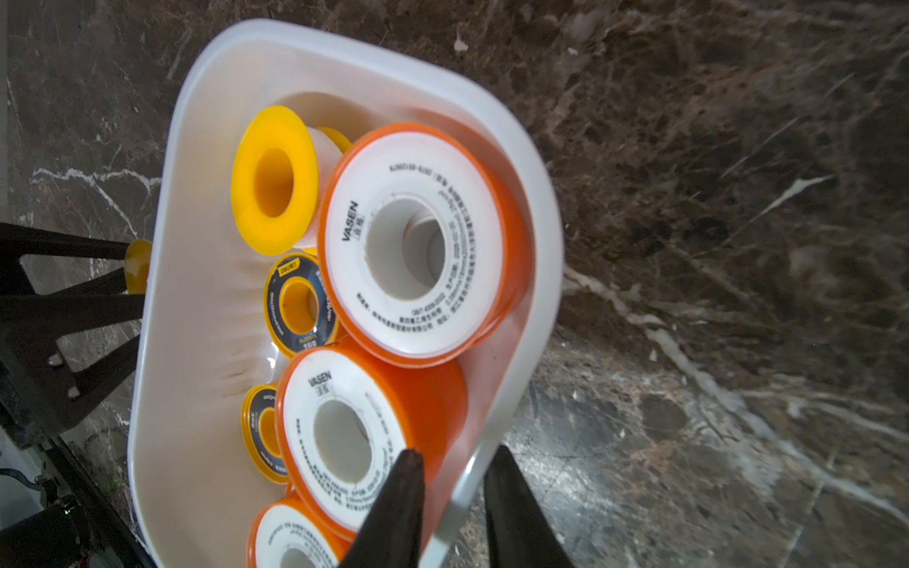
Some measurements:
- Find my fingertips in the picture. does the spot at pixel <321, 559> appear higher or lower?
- Lower.
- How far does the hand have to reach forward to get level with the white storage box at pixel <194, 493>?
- Approx. 5.0 centimetres.
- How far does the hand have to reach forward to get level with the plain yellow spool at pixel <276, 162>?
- Approx. 7.9 centimetres.
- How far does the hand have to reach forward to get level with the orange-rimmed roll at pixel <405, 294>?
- Approx. 3.1 centimetres.
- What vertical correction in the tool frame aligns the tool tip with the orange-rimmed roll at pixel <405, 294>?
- 3.6 centimetres up.
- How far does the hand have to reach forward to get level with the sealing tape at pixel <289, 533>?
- Approx. 1.5 centimetres.
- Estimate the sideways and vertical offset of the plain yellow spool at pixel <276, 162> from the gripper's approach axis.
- 7.7 centimetres left, 7.0 centimetres up.
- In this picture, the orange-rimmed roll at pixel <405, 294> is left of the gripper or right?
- Left.
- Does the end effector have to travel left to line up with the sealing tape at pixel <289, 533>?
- Yes.
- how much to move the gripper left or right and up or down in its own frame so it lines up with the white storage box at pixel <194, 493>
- 15.1 centimetres left, 9.7 centimetres down.
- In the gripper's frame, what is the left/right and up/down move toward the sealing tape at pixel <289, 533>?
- 7.2 centimetres left, 6.6 centimetres down.
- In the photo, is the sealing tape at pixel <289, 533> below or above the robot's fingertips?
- Below.
